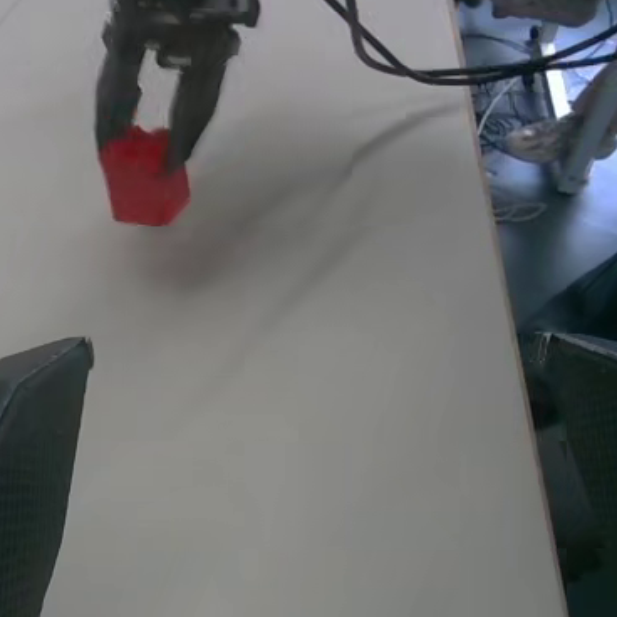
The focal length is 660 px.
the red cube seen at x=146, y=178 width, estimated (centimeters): 4.0
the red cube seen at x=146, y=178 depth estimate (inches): 12.9
